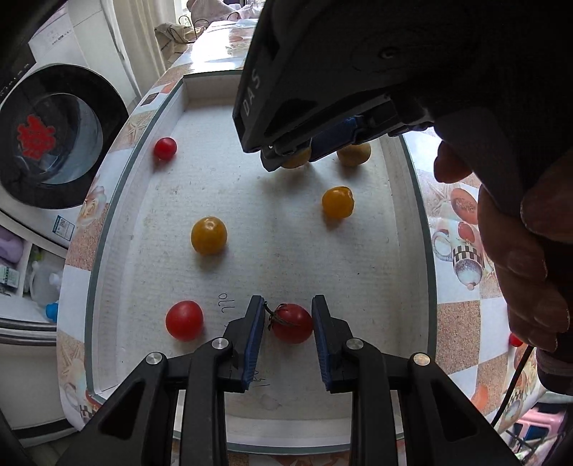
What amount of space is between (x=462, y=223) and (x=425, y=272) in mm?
106

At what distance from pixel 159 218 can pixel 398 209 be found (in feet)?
0.599

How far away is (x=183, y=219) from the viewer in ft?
0.476

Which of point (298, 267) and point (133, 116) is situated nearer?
point (298, 267)

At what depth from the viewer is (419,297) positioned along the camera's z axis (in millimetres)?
120

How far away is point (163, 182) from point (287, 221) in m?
0.108

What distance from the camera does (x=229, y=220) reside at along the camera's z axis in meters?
0.146

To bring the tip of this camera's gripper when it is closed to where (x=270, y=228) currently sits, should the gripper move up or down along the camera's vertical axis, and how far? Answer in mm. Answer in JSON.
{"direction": "up", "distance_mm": 45}

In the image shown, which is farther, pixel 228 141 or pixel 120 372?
pixel 228 141

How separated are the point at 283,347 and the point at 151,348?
0.089 meters

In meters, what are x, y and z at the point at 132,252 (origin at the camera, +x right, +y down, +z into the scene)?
(-0.116, 0.006, 0.135)

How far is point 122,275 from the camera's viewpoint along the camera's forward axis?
0.420ft

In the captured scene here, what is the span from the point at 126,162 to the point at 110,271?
4.65 inches

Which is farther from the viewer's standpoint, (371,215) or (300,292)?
(371,215)

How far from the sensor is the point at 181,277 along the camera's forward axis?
0.132m

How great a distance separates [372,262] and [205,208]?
124 mm

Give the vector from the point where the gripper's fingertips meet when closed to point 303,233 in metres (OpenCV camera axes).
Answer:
(0.010, -0.043, 0.016)

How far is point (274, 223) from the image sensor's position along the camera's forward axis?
0.148 m

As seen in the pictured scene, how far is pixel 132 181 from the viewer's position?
0.131 m

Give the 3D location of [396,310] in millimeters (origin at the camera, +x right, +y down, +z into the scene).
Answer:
(74, 45, 135)

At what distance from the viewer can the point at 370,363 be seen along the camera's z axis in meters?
0.064

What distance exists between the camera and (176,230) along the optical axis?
0.142 metres

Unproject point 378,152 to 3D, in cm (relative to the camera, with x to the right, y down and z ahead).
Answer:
(8.3, -8.6, 18.0)

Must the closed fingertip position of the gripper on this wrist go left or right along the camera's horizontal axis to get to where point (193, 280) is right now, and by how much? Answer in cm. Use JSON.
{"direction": "left", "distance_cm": 6.1}

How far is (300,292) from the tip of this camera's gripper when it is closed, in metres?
0.010
